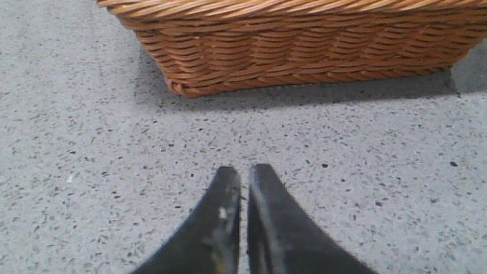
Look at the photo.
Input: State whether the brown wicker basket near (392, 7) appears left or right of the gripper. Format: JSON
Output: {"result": "right"}
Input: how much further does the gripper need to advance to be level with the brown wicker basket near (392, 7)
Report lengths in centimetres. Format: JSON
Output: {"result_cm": 11.2}
